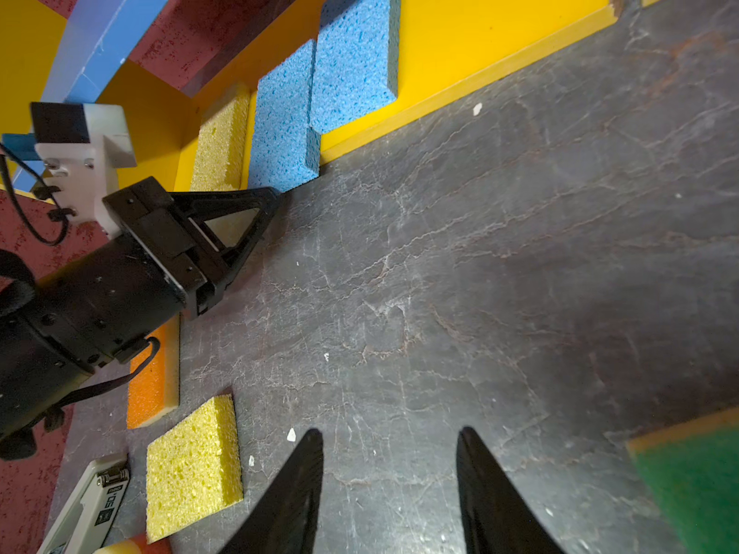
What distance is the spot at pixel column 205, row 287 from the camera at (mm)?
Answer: roughly 211 millimetres
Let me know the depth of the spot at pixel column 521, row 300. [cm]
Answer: roughly 15.3 centimetres
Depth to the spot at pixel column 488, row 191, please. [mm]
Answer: roughly 175 millimetres
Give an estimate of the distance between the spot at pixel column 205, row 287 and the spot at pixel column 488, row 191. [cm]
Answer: roughly 18.8 centimetres
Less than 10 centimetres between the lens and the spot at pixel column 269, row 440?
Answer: no
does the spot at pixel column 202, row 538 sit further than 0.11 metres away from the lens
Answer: yes
